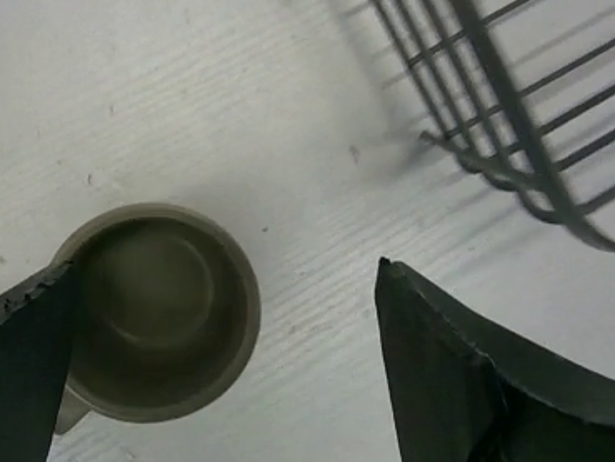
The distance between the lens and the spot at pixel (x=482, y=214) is 265 millimetres.
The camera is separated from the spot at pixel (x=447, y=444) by 103 millimetres.
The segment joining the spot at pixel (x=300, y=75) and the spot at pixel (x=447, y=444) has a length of 173 millimetres.
